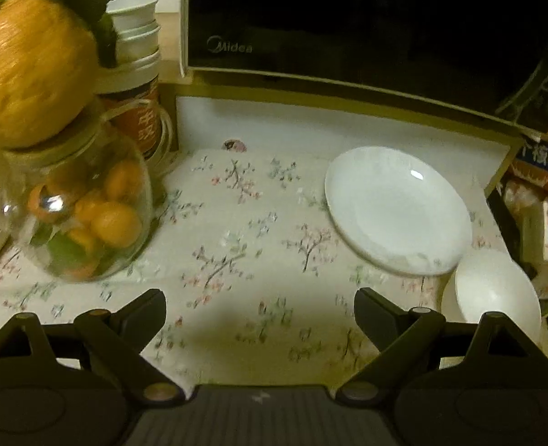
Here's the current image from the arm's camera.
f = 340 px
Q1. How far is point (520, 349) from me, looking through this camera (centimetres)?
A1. 6.9 centimetres.

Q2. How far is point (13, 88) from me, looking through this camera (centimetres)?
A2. 12.9 centimetres.

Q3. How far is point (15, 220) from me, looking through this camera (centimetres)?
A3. 20.5 centimetres.

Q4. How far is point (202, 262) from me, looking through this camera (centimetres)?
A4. 29.0 centimetres.

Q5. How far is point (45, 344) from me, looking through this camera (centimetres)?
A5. 6.8 centimetres.

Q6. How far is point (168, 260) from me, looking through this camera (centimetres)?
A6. 28.5 centimetres.

